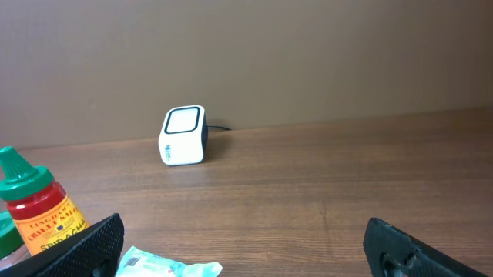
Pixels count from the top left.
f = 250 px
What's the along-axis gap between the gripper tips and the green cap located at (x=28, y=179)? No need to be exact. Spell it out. One hundred seventeen millimetres.
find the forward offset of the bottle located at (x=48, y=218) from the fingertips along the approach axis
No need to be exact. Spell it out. One hundred nine millimetres.
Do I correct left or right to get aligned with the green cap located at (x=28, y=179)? Left.
